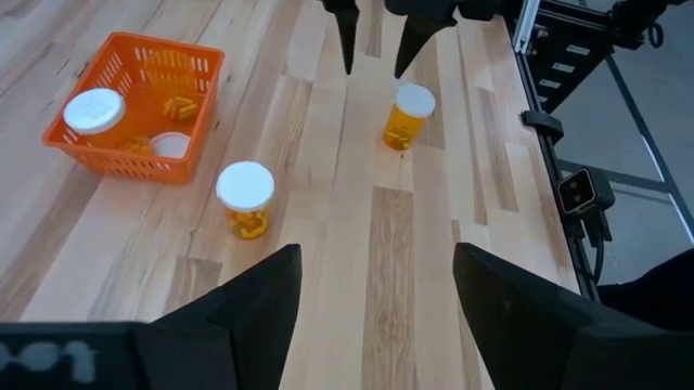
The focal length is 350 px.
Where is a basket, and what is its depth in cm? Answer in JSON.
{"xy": [114, 72], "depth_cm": 35.2}
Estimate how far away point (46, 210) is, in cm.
30.3
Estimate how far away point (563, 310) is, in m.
0.063
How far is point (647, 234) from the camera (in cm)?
157.8
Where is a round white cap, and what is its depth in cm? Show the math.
Position in the image: (415, 101)
Edge pixels: (397, 95), (435, 106)
Size in pixels = sqrt((435 - 397)^2 + (106 - 95)^2) = 40 px
Physical size ≈ 4.2 cm
Distance = focal length * physical size / size in pixels = 350 * 4.2 / 40 = 36.8 cm
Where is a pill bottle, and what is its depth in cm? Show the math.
Position in the image: (244, 182)
Edge pixels: (220, 200), (270, 200)
Size in pixels = 270 - 220 = 50 px
Physical size ≈ 3.8 cm
Distance = focal length * physical size / size in pixels = 350 * 3.8 / 50 = 26.6 cm
